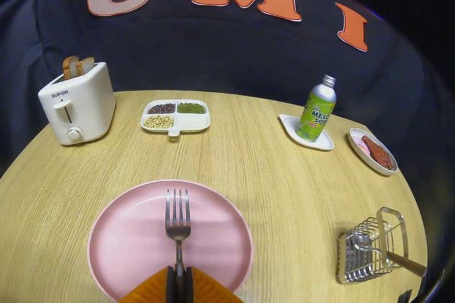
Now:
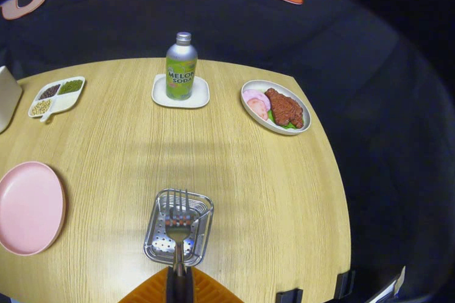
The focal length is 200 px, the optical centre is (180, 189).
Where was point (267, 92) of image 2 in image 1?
[363, 139]
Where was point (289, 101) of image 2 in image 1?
[379, 147]
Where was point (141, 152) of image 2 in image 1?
[304, 187]
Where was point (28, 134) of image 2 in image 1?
[144, 149]
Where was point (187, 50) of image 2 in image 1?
[332, 92]
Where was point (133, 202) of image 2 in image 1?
[315, 237]
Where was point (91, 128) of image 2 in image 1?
[239, 155]
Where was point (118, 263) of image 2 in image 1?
out of view
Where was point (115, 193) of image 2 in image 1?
[295, 228]
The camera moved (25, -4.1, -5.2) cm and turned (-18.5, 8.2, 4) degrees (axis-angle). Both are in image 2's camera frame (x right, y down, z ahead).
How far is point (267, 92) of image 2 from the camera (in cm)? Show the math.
Same point in image 1: (363, 139)
Lens distortion: too large to triangulate
Depth ≈ 42.7 cm
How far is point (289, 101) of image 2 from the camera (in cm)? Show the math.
Same point in image 1: (379, 147)
Lens distortion: too large to triangulate
Depth ≈ 41.6 cm
